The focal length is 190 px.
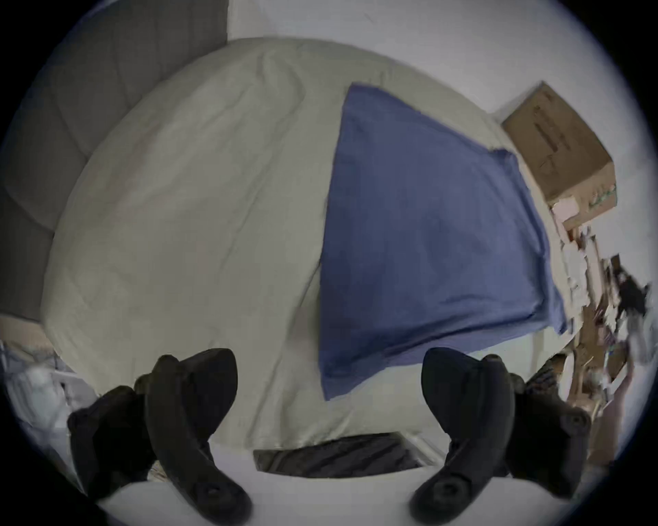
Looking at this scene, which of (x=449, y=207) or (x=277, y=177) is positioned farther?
(x=449, y=207)

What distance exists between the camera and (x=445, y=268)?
18.7 cm

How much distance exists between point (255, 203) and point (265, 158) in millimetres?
57

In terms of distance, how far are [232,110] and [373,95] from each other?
0.24 m

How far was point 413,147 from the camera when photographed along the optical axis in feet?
0.76

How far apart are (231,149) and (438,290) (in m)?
0.26

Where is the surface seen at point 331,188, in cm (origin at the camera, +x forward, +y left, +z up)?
(17.9, -0.2, 7.3)

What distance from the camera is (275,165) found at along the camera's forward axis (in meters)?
0.17

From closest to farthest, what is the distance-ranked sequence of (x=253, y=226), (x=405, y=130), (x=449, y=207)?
(x=253, y=226) → (x=449, y=207) → (x=405, y=130)

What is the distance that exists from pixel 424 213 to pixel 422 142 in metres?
0.14

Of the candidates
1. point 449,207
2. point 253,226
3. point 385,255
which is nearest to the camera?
point 253,226

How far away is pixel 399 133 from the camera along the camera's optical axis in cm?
23.5

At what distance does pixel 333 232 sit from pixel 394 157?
140mm

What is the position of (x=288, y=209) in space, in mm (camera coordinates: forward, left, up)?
(164, 36, 48)

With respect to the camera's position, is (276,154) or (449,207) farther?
(449,207)

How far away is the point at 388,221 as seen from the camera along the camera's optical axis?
0.18m

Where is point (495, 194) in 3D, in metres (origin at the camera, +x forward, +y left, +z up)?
(0.263, -0.312, 0.130)

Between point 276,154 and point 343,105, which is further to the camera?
point 343,105

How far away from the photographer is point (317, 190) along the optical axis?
175 mm

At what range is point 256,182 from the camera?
0.16 meters

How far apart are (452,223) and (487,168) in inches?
9.99

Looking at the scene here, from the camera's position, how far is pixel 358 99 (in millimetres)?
245

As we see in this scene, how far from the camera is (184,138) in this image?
0.530 feet
